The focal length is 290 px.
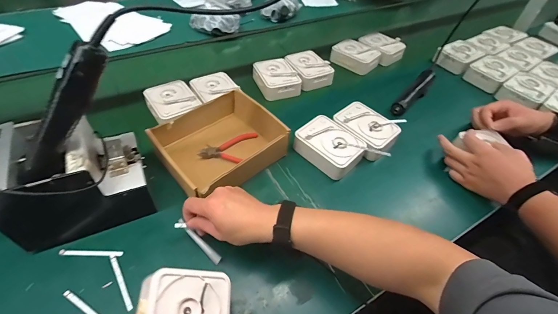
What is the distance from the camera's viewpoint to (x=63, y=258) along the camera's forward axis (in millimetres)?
428

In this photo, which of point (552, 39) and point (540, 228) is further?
point (552, 39)

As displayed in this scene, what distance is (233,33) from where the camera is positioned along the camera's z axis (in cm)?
93.7

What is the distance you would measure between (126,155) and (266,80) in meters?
0.391

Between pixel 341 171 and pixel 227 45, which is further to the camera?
pixel 227 45

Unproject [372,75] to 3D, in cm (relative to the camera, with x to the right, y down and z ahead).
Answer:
(30.8, -26.9, 93.8)

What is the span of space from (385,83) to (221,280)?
82.4 centimetres

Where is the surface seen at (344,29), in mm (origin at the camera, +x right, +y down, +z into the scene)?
(268, -519, 1169)

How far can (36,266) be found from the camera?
0.418 metres

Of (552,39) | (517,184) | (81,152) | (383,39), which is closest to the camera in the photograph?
(81,152)

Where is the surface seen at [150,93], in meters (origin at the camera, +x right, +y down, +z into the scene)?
(-0.293, -0.145, 0.649)

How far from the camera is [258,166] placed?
53.4cm

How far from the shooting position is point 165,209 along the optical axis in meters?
0.495

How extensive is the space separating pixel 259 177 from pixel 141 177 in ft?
0.688

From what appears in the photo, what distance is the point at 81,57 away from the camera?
0.322 m

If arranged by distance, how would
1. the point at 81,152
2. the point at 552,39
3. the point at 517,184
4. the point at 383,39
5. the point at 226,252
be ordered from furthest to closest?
the point at 552,39 → the point at 383,39 → the point at 517,184 → the point at 226,252 → the point at 81,152

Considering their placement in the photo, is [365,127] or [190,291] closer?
[190,291]

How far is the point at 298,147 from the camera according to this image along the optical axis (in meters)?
0.591

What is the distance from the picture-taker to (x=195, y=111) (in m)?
0.590

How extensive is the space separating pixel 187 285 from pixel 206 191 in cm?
15.3

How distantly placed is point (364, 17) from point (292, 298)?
1.116 meters

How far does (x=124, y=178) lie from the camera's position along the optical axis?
436mm

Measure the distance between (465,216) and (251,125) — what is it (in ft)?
1.503
